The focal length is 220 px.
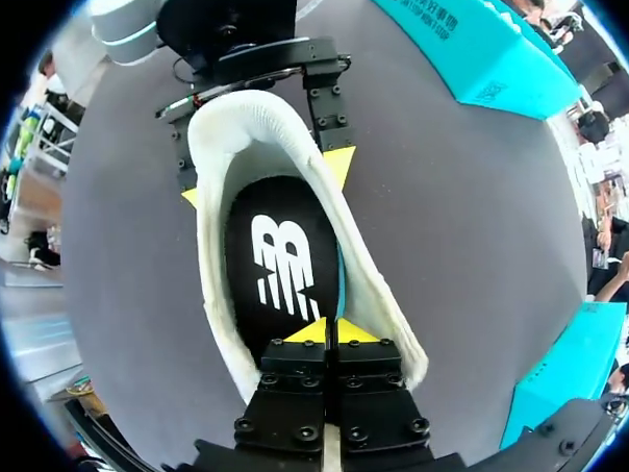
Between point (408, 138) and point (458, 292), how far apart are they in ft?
0.528

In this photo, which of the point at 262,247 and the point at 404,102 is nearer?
the point at 262,247

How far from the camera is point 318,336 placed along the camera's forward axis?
0.092 metres

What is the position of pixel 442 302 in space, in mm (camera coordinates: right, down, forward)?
(117, 62, 172)

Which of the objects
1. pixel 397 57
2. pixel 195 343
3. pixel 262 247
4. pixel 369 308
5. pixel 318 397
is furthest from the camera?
pixel 397 57

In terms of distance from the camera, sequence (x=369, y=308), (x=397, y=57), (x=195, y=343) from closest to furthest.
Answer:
(x=369, y=308) → (x=195, y=343) → (x=397, y=57)

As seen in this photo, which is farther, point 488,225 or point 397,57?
point 397,57

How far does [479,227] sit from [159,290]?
327mm

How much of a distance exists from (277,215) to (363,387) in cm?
9.5

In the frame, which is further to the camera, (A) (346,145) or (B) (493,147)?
(B) (493,147)

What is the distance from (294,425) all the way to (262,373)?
29mm

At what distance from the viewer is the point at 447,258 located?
0.177 metres

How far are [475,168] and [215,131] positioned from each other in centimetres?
24.9

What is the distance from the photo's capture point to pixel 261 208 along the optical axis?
0.398 ft

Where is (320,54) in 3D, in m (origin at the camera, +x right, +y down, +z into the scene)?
(0.001, -0.107, 0.097)

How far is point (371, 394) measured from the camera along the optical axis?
0.194 ft

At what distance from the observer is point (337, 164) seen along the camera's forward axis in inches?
5.01

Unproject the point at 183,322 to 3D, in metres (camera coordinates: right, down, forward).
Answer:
(-0.123, 0.079, 0.166)

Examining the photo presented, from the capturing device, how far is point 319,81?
111mm

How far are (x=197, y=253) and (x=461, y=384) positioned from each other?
305 millimetres

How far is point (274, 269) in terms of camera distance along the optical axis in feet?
0.395

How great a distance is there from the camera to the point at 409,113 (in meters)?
0.194

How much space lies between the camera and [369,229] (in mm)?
179
